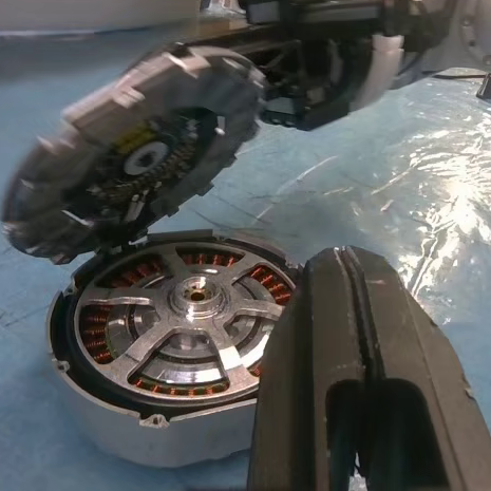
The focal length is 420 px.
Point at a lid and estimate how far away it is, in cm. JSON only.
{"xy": [133, 158], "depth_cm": 12.6}
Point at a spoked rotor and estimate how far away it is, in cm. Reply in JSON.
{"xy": [196, 302], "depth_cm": 14.4}
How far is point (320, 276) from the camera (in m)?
0.08
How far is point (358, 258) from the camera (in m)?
0.09
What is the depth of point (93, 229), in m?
0.14
